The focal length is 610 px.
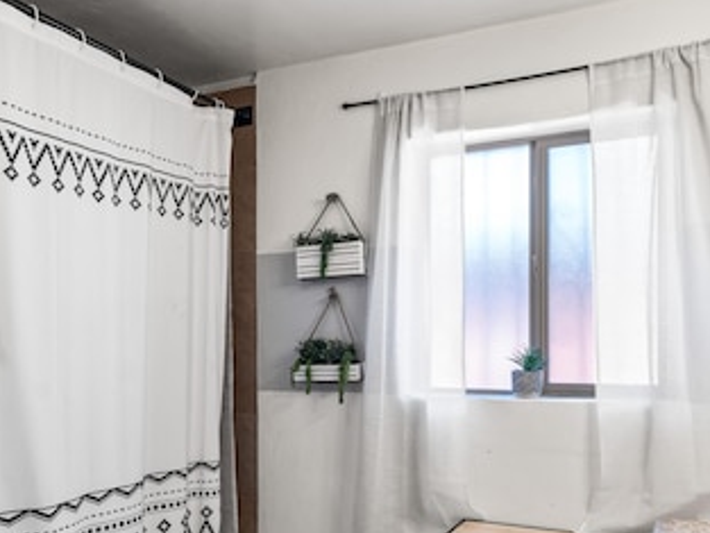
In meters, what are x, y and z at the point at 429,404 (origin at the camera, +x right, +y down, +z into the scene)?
(0.27, 0.48, 2.06)

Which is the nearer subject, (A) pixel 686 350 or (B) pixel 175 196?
(A) pixel 686 350

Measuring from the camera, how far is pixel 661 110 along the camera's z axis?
70.0 inches

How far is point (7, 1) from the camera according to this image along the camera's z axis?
5.79 ft

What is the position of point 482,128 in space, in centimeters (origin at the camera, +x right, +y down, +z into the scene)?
(45, -48, 212)

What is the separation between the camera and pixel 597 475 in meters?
1.82

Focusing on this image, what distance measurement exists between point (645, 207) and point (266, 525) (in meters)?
1.83

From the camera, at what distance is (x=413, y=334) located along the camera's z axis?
211cm

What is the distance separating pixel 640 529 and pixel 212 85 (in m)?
2.35

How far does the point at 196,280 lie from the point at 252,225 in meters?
0.37

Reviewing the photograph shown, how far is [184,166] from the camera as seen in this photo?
7.53ft

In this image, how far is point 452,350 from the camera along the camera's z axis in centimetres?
208

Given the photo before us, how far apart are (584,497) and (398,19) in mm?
1700

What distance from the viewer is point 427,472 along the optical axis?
6.69ft

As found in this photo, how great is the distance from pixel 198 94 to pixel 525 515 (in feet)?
6.45

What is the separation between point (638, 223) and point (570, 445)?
0.74 meters

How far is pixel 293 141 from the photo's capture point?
2.48m

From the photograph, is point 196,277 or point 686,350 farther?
point 196,277

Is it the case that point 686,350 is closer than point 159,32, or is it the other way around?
point 686,350

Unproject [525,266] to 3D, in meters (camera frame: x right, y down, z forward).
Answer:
(0.61, 0.00, 2.12)

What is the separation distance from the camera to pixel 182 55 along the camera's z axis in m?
2.48
